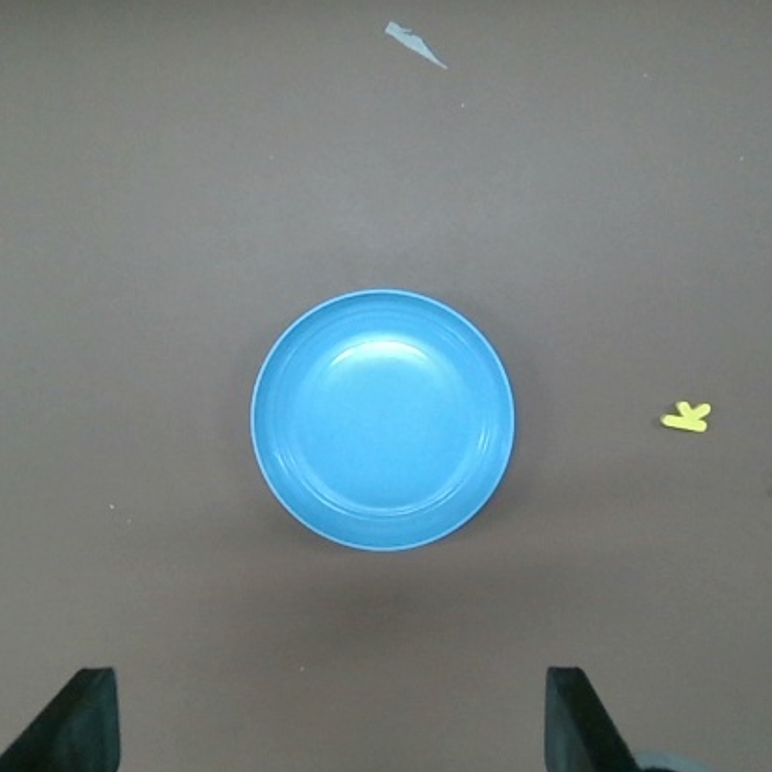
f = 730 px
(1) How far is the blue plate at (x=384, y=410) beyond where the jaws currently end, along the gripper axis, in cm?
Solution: 39.9 cm.
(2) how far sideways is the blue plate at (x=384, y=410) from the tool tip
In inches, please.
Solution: 0.5 in right.
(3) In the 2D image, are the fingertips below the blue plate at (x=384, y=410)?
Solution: Yes.
